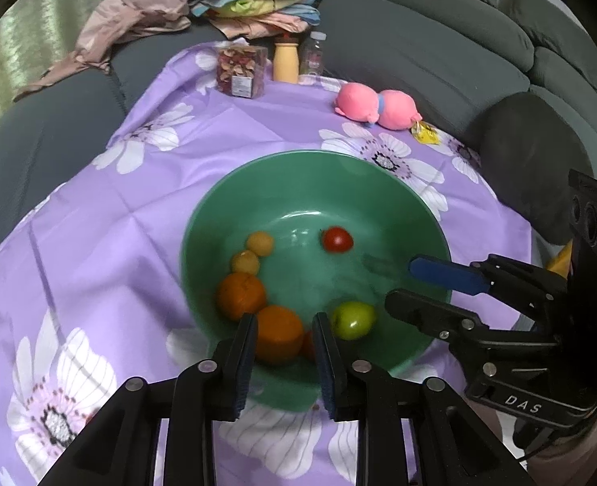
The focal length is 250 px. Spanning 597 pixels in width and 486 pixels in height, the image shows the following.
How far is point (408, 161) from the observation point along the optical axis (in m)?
0.403

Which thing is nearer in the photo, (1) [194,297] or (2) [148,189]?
(1) [194,297]

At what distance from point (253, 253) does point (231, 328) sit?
7.7cm

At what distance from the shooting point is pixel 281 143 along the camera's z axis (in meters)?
0.325

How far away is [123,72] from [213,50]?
20.3cm

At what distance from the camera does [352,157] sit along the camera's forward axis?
22.8cm

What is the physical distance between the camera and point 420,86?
0.471m

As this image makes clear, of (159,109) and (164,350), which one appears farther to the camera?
(159,109)

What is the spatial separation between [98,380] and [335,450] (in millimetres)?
213

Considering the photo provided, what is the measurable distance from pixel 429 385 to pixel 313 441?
0.114 m

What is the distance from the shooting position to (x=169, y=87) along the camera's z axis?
0.383 m

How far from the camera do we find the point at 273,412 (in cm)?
14.3

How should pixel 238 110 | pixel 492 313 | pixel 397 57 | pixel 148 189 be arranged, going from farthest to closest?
1. pixel 397 57
2. pixel 238 110
3. pixel 148 189
4. pixel 492 313

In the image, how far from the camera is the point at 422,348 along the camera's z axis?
5.12 inches

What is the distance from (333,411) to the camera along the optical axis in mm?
64

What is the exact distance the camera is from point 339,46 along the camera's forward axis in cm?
49.6

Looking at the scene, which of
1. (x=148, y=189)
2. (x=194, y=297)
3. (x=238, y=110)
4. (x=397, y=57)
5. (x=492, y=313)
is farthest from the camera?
(x=397, y=57)

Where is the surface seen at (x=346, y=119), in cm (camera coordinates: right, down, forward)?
(10.1, -25.4, 46.2)

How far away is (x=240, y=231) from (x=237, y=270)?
4.2 centimetres

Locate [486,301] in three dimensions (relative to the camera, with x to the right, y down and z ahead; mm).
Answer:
(239, 69, 241)

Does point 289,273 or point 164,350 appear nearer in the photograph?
point 164,350

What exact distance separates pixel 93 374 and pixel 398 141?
0.590 metres

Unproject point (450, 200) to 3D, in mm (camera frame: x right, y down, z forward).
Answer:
(250, -72, 351)
